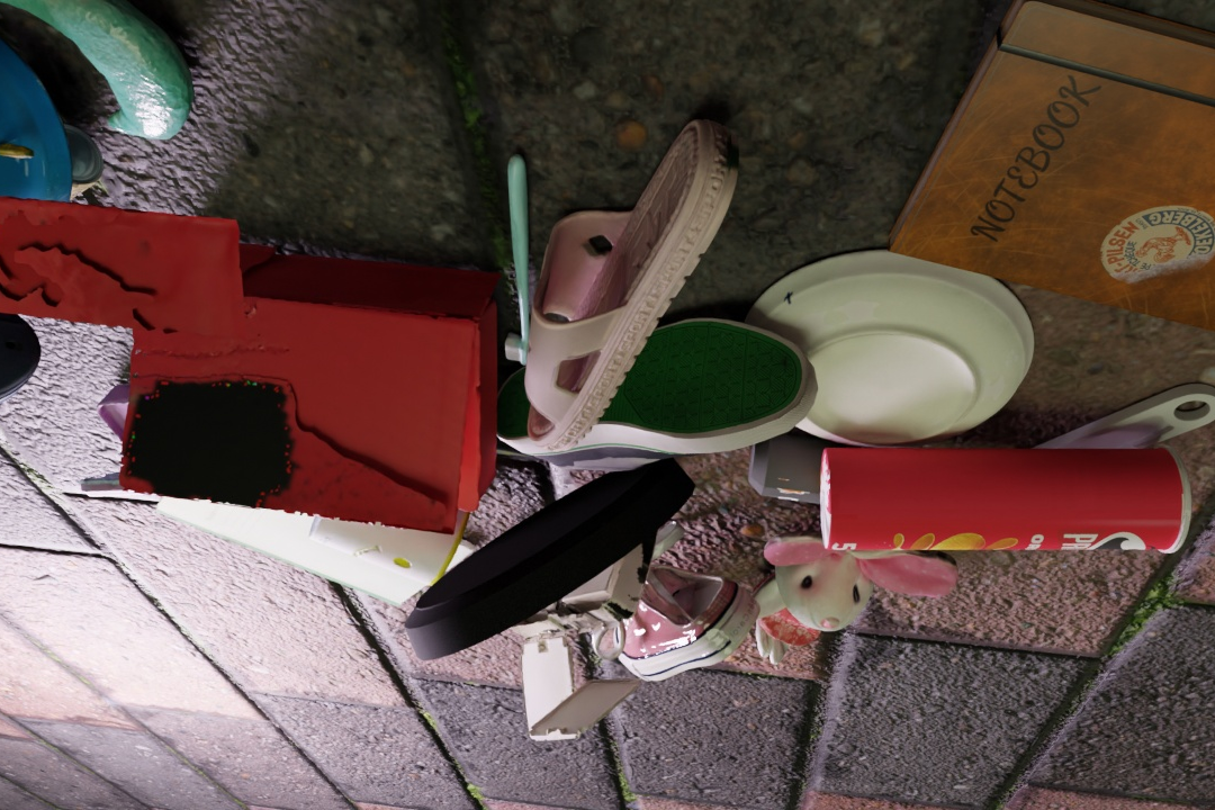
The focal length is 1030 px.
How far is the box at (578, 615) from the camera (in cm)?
83.5
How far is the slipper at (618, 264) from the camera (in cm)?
57.9
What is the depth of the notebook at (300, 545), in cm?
95.3
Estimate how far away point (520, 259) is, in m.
0.62
